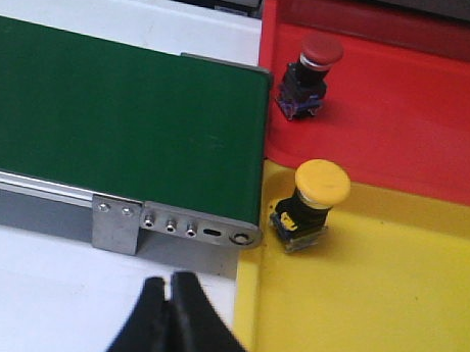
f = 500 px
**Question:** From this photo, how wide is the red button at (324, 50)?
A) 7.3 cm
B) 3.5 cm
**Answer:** B) 3.5 cm

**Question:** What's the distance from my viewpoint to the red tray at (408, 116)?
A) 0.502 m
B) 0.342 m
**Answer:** A) 0.502 m

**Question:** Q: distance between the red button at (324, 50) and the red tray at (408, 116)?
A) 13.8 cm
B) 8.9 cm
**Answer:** A) 13.8 cm

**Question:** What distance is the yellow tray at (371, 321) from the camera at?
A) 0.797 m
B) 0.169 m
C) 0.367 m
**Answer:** C) 0.367 m

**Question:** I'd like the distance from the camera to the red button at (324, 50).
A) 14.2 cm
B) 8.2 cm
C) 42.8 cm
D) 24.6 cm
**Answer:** C) 42.8 cm

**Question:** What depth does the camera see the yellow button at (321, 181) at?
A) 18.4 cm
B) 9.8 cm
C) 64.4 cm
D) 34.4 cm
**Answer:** D) 34.4 cm

